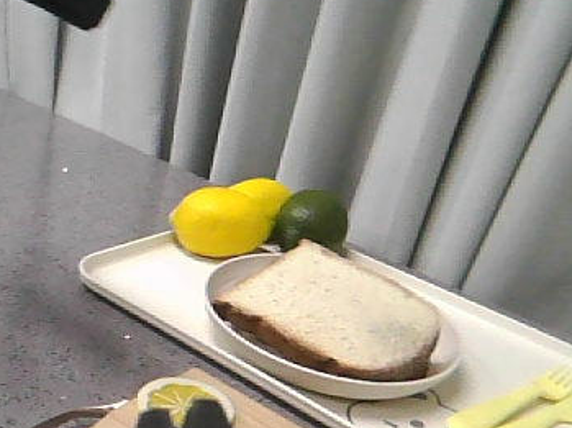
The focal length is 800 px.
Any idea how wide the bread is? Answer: Looks like 138 millimetres.
